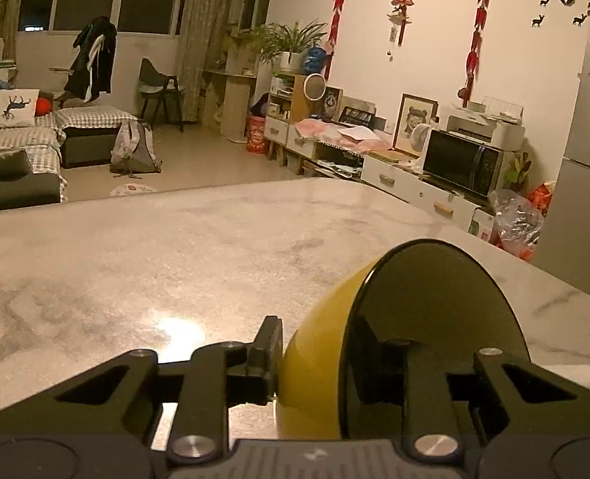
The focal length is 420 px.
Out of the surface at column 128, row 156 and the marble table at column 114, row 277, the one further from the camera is the surface at column 128, row 156.
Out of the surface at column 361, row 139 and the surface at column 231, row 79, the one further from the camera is the surface at column 231, row 79.
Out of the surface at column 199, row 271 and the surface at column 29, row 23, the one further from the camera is the surface at column 29, row 23.
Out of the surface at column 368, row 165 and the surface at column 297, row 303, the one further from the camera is the surface at column 368, row 165.
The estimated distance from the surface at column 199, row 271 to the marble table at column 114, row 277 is 0.07 m.
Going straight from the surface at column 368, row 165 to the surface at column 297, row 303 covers 2.67 m.
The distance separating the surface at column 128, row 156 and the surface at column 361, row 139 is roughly 1.69 m.
